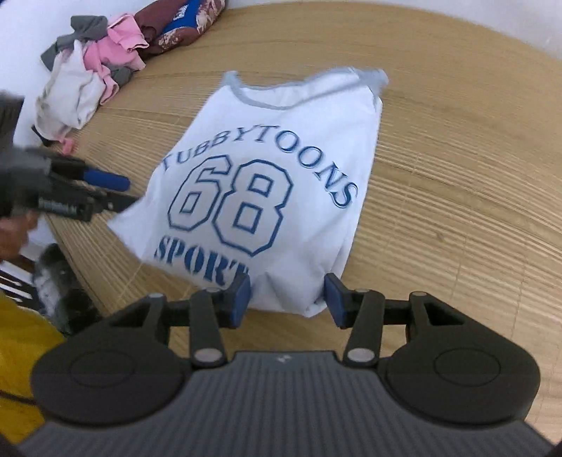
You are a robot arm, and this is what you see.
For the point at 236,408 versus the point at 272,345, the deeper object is the point at 272,345.
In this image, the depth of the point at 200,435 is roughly 4 cm.
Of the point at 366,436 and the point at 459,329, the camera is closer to the point at 366,436.
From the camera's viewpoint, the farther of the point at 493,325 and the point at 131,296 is the point at 131,296.
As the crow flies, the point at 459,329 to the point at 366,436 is 4 cm.
